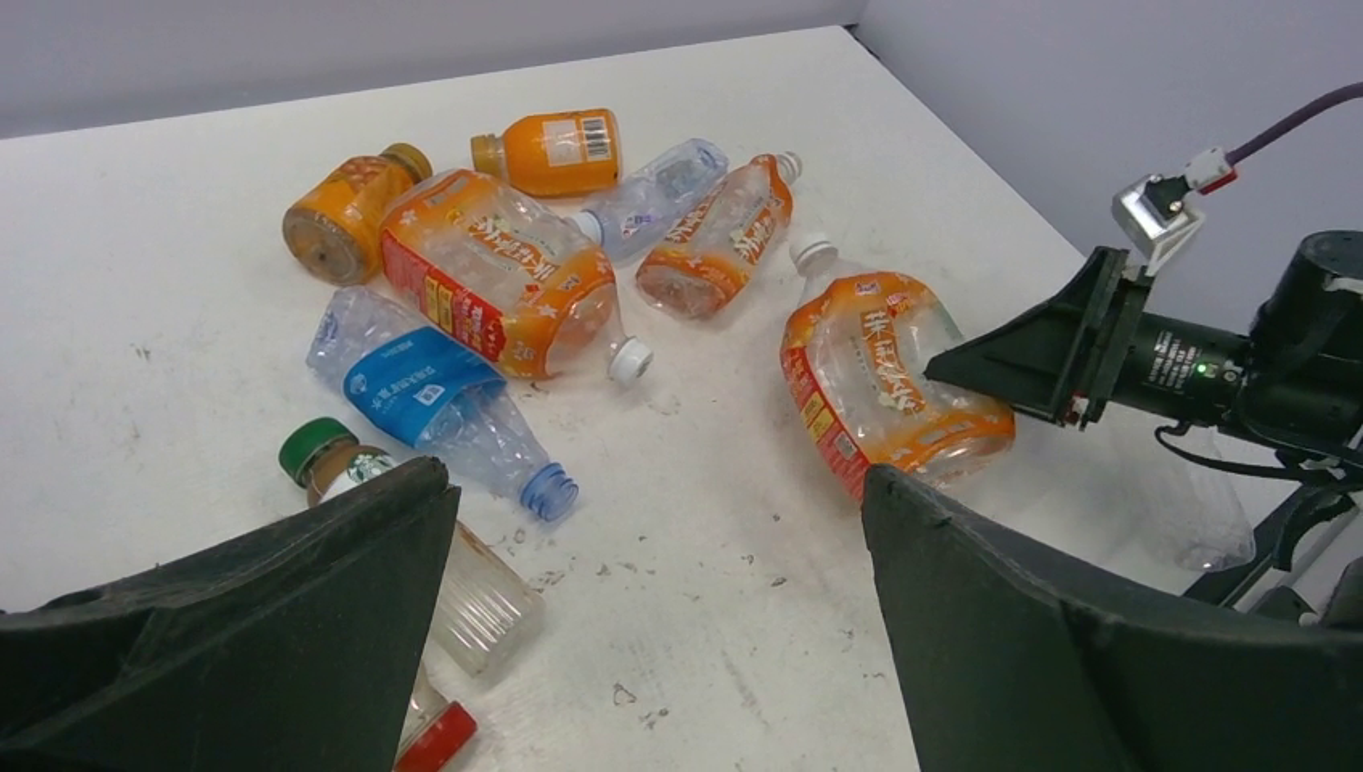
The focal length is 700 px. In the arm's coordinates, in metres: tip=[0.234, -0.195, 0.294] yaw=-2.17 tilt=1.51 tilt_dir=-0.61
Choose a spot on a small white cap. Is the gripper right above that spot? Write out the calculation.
Small white cap: pixel (632, 361)
Where the gripper would land: (546, 721)
Offset right in the image ≈ 0.025 m
Offset up in the image ≈ 0.210 m
Image right, in the arm's axes = (cos(yaw), sin(yaw)) = (cos(-2.17), sin(-2.17)) = (-0.564, -0.826)
Image up, in the arm's axes = (-sin(yaw), cos(yaw)) = (0.826, -0.564)
Move = offset right × image right + offset up × image up = 0.025 × (-0.564, -0.826) + 0.210 × (0.826, -0.564) = (0.159, -0.139) m
Goal = tip + move = (0.234, -0.195) + (0.159, -0.139) = (0.393, -0.334) m
Length of the move = √(0.159² + (-0.139)²) = 0.211 m
Lined up (within 0.02 m)? 0.211 ≥ 0.02, so no
